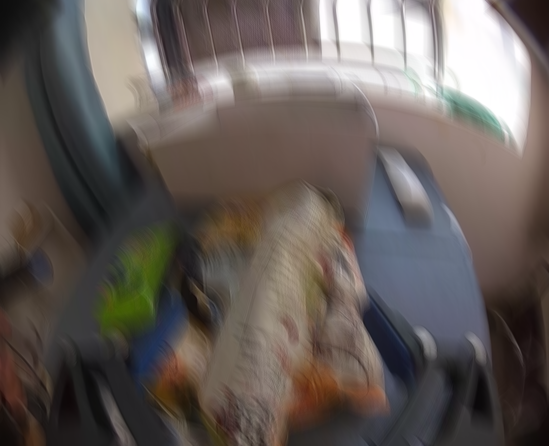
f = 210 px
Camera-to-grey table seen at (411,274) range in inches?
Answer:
7 inches
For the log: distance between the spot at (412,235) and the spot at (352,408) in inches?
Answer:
8 inches
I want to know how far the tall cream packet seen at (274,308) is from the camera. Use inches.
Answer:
4 inches
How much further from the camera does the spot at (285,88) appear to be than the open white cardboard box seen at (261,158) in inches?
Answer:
5 inches
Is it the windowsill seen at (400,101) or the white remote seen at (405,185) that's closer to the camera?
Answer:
the white remote
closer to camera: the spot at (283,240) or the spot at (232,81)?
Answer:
the spot at (283,240)
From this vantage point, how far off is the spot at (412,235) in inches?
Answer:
8 inches
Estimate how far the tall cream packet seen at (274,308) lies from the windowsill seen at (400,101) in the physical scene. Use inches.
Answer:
17 inches
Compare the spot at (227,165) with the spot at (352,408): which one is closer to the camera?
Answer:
the spot at (352,408)
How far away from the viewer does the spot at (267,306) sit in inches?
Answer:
4 inches
